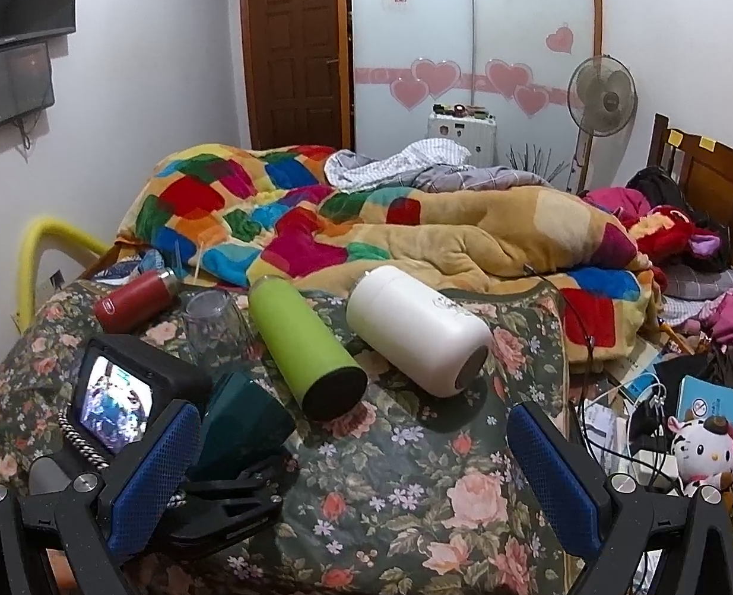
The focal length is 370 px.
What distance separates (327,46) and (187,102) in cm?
111.2

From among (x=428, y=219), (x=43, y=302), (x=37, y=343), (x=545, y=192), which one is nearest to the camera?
(x=37, y=343)

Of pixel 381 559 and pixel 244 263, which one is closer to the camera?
pixel 381 559

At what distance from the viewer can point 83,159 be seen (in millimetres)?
1192

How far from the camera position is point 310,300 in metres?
0.478

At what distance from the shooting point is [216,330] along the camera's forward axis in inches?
13.27

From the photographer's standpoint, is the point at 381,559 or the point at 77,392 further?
the point at 381,559

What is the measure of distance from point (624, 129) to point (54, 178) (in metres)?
2.746

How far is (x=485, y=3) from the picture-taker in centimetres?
151.6

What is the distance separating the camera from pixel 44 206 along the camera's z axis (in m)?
1.011

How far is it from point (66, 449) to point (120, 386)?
2.45 inches

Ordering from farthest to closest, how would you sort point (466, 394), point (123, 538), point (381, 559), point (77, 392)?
point (466, 394), point (381, 559), point (77, 392), point (123, 538)

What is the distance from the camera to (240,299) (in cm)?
47.6

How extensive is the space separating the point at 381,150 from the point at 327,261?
166.6 cm

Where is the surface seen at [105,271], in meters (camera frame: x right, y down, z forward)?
(-0.664, -0.068, 0.764)

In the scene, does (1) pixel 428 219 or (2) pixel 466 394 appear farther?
(1) pixel 428 219

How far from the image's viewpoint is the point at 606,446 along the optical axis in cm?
44.6

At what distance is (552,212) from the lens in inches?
25.73

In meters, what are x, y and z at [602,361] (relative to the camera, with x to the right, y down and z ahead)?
(0.430, 0.114, 0.560)

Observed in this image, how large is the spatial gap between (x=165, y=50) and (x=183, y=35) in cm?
24.5

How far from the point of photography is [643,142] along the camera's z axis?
1307mm

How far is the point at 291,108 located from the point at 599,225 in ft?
8.533

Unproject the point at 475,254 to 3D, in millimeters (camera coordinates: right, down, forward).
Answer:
(211, -84, 686)
